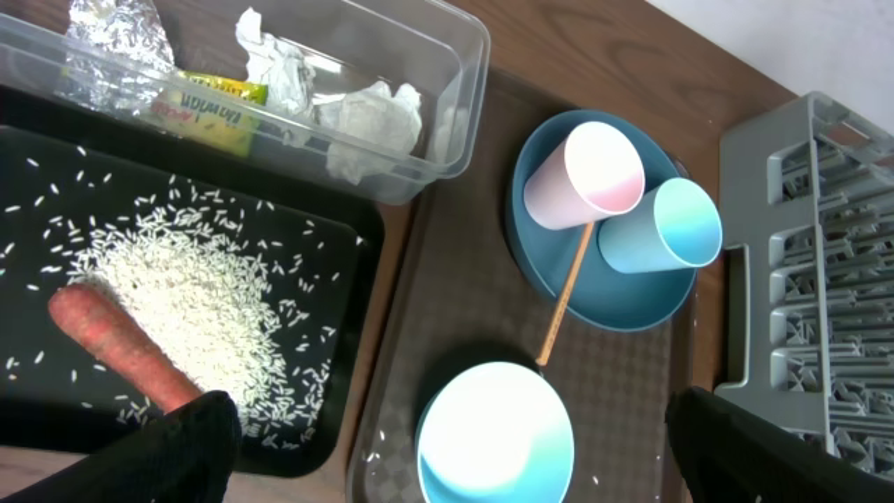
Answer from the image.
Vertical direction in the photo, the carrot to the black tray located at (x=45, y=126): up.
Best lateral move for the gripper to line up with the carrot: left.
To reach the carrot, the pink cup would have to move horizontally in the image, toward the left.
For the brown tray located at (x=470, y=313) to get to the carrot, it must be dragged across the image to the left.
